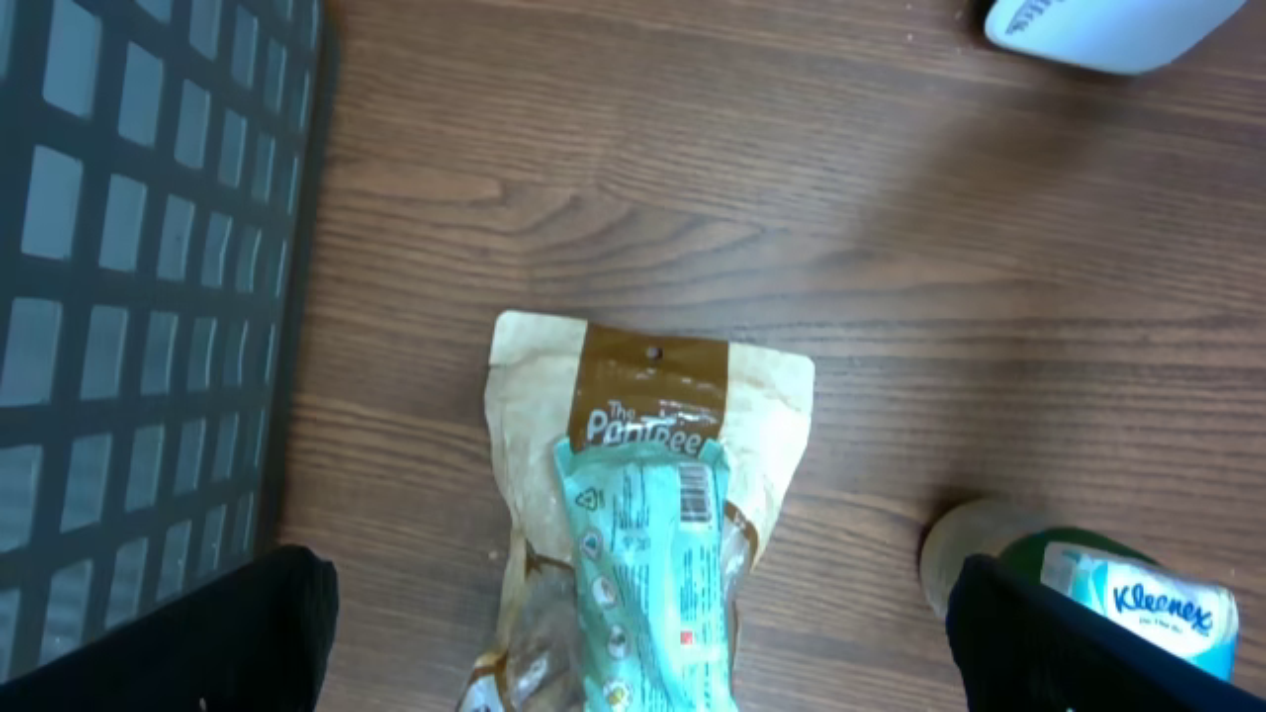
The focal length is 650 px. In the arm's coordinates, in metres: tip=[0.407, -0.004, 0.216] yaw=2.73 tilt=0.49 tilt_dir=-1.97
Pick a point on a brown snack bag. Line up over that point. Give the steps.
Brown snack bag: at (653, 428)
Where the gripper would land: (634, 452)
Gap right in the image ~ 0.009 m
Gap up in the image ~ 0.009 m
Image right, in the arm's axes = (cos(yaw), sin(yaw)) = (cos(2.73), sin(2.73)) = (-0.916, 0.400)
Image up, in the arm's axes = (-sin(yaw), cos(yaw)) = (-0.400, -0.916)
Move = gap right * image right + gap up * image up = 0.009 * (-0.916, 0.400) + 0.009 * (-0.400, -0.916) = (-0.012, -0.005) m
New position = tip + move = (0.407, -0.004) + (-0.012, -0.005) = (0.395, -0.009) m
Length of the move = sqrt((-0.012)**2 + (-0.005)**2) = 0.013 m
Lined up before moving (within 0.02 m)? 0.013 < 0.02, so yes
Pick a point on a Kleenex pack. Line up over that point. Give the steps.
Kleenex pack: at (1136, 592)
Where the gripper would land: (634, 452)
Gap right in the image ~ 0.161 m
Gap up in the image ~ -0.036 m
Image right, in the arm's axes = (cos(yaw), sin(yaw)) = (cos(2.73), sin(2.73)) = (-0.916, 0.400)
Image up, in the arm's axes = (-sin(yaw), cos(yaw)) = (-0.400, -0.916)
Move = gap right * image right + gap up * image up = 0.161 * (-0.916, 0.400) + (-0.036) * (-0.400, -0.916) = (-0.133, 0.097) m
New position = tip + move = (0.407, -0.004) + (-0.133, 0.097) = (0.274, 0.093) m
Length of the move = sqrt((-0.133)**2 + 0.097**2) = 0.165 m
Lined up before moving (within 0.02 m)? 0.165 >= 0.02, so no
